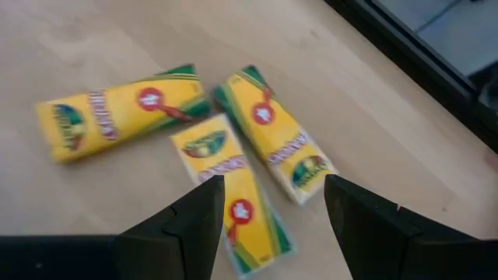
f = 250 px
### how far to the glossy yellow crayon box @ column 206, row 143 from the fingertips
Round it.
0.06 meters, roughly.

